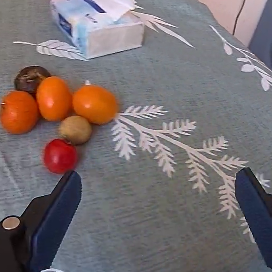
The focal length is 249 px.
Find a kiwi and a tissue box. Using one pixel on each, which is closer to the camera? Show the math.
Kiwi: pixel (75, 129), depth ~ 20.5 cm
Tissue box: pixel (96, 26), depth ~ 28.4 cm
Depths: 20.5 < 28.4
Closer to the camera: kiwi
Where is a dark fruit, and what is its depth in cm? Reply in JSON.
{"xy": [30, 78], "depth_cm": 22.7}
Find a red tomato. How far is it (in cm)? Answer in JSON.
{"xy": [59, 156], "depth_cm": 17.9}
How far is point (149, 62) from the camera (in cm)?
33.4
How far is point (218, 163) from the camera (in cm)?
24.3
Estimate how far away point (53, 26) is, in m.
0.347
